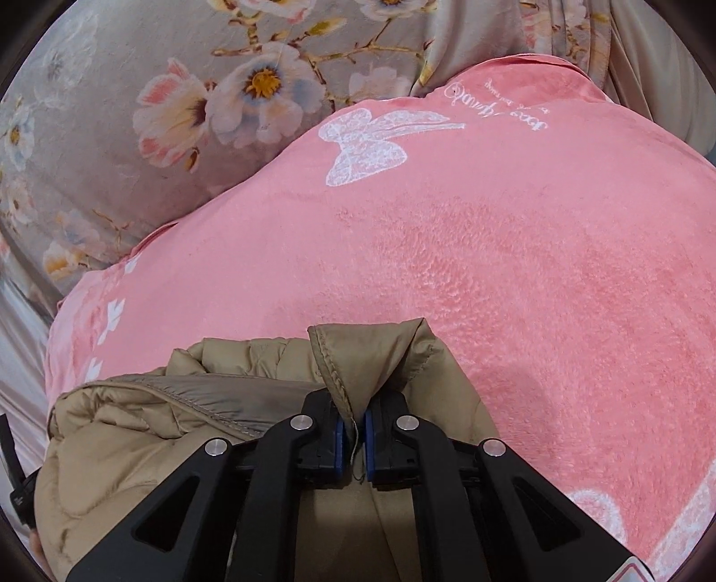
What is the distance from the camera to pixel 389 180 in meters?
0.270

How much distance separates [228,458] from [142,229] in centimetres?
70.0

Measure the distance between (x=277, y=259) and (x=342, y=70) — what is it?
429mm

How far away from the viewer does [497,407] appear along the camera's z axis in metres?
0.107

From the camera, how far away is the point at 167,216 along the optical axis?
0.510m

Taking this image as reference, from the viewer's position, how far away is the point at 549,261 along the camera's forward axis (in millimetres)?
142

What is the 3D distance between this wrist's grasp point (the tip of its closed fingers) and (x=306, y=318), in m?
0.075

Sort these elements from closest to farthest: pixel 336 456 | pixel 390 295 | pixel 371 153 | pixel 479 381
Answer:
pixel 336 456 → pixel 479 381 → pixel 390 295 → pixel 371 153

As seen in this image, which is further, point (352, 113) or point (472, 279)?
point (352, 113)

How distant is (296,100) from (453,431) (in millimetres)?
567

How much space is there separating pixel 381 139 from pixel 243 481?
15.79 inches

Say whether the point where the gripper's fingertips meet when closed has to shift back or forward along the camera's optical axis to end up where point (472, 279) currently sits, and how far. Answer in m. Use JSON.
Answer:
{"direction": "forward", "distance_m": 0.027}

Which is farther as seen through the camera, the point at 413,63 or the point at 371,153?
the point at 413,63

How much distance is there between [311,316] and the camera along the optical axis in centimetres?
18.9

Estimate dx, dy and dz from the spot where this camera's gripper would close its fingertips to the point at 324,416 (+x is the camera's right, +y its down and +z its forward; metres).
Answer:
(-0.013, 0.003, -0.042)

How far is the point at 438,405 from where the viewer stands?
0.103 meters

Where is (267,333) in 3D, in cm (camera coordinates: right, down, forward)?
(-6.8, 2.5, 19.6)

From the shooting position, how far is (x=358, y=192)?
0.907 ft

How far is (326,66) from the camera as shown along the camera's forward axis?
0.384m

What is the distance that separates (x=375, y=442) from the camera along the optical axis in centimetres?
7.6

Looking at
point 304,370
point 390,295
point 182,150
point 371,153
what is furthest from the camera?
point 182,150

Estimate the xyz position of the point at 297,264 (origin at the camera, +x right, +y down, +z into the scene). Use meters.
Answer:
(-0.054, -0.030, 0.236)

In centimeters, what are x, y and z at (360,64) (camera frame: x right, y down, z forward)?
(0.0, -45.3, 39.0)

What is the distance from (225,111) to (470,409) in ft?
1.812

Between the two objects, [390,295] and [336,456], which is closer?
[336,456]

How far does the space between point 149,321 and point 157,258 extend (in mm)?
186

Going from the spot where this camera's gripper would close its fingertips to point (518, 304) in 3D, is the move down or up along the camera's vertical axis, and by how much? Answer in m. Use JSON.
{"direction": "up", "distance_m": 0.034}
